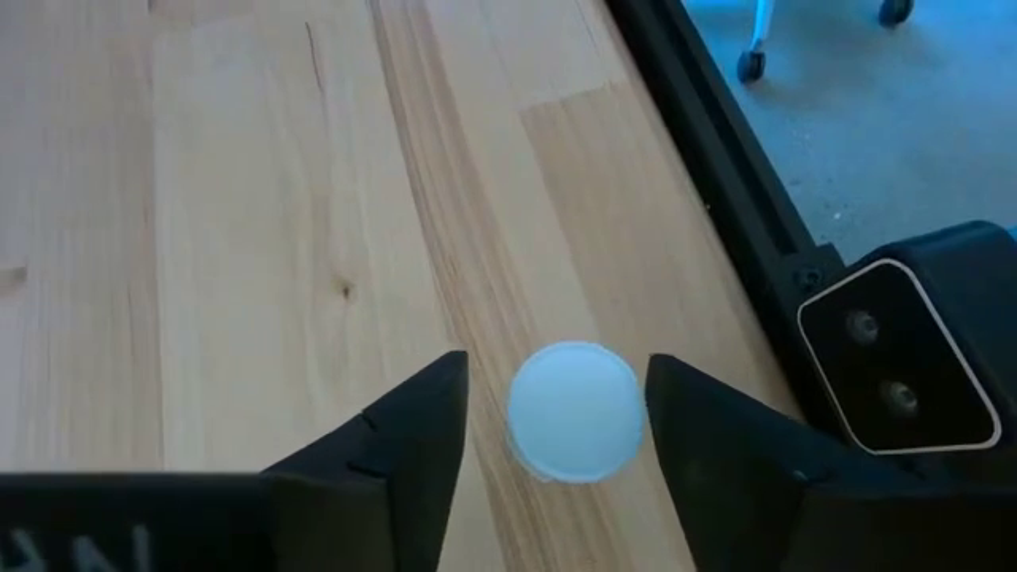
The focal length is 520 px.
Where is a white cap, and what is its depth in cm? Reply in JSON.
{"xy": [577, 415], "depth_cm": 9.5}
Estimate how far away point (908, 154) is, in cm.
113.9
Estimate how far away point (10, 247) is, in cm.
19.2
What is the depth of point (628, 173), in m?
0.187
